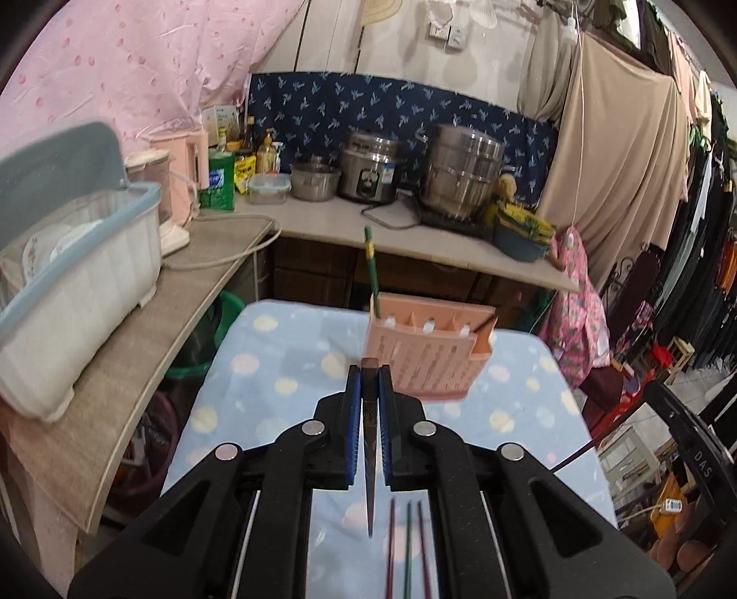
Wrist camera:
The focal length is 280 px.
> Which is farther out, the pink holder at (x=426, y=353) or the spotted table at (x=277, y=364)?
The spotted table
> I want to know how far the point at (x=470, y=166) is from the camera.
0.831 m
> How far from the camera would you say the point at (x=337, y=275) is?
0.969 m
